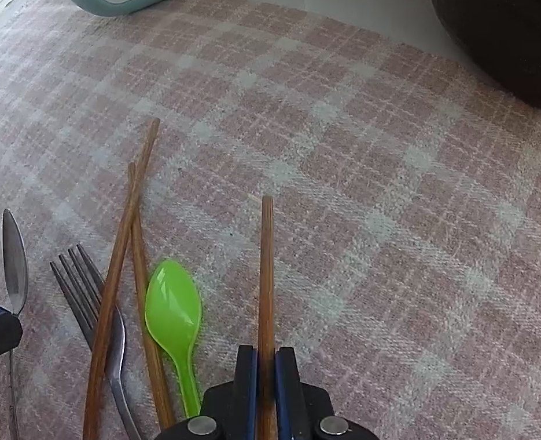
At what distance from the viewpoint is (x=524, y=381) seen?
0.108m

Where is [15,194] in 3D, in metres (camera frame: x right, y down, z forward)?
(-0.171, -0.023, 0.196)

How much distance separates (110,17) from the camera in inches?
9.83

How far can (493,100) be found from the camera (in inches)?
6.17

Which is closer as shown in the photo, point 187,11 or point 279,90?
point 279,90

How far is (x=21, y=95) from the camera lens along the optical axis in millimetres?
240

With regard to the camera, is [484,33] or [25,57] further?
[25,57]

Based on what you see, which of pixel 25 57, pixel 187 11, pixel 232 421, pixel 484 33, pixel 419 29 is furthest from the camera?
pixel 25 57

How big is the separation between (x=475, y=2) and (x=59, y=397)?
280 mm

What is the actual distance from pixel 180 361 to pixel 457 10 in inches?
8.57

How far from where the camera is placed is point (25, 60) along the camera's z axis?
0.266 m

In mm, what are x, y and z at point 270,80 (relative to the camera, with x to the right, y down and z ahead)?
(0, -75, 181)

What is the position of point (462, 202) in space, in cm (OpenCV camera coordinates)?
(8.4, -1.0, 14.0)

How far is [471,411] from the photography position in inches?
4.28

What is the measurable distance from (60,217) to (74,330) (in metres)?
0.067

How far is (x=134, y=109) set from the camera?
19.6cm

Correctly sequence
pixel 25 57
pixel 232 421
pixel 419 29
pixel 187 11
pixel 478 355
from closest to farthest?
pixel 232 421 → pixel 478 355 → pixel 419 29 → pixel 187 11 → pixel 25 57

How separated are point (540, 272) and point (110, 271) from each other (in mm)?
197

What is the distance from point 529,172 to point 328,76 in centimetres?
11.4

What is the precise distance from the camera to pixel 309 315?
5.33 inches

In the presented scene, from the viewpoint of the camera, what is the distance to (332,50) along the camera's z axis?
185mm

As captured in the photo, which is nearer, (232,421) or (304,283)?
(232,421)

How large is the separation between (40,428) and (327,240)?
6.94 inches
